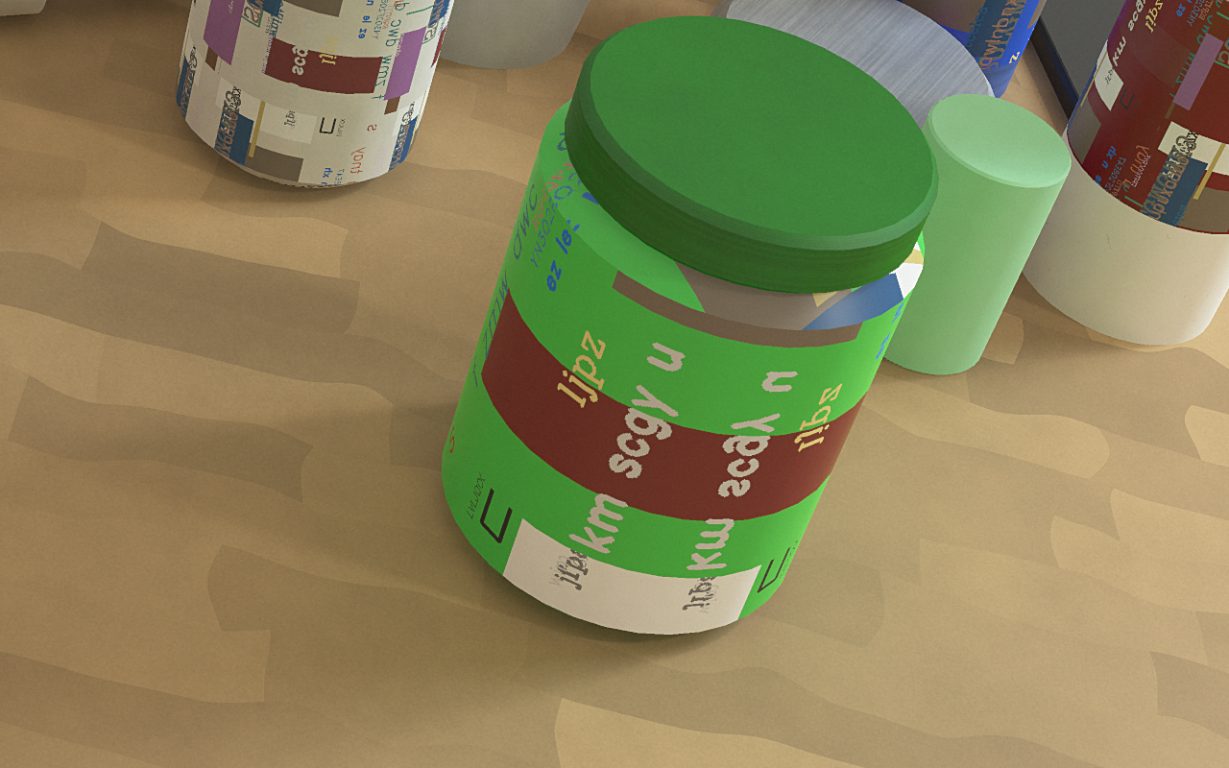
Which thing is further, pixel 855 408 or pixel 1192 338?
pixel 1192 338

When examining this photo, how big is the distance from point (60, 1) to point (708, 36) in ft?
0.741

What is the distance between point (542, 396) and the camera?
551 millimetres

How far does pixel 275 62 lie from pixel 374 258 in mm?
55

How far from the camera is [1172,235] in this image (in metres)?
0.701

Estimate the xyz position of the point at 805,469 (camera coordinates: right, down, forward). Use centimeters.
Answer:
(4.1, 1.8, 56.1)

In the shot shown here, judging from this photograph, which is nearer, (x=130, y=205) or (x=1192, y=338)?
(x=130, y=205)

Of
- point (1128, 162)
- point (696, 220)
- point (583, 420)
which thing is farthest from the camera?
point (1128, 162)

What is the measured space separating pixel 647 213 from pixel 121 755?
15.0 cm

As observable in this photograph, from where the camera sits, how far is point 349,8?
633 millimetres

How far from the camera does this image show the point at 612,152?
1.706 feet

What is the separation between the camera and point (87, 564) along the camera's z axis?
1.828 ft

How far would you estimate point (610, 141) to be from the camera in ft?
1.711

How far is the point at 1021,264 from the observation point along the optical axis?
673 millimetres

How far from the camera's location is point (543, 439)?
555mm

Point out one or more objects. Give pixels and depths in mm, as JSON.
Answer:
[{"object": "jar", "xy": [686, 323], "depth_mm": 523}]

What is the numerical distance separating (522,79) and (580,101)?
8.32 inches

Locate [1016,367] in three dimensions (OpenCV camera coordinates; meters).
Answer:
(0.107, -0.004, 0.701)
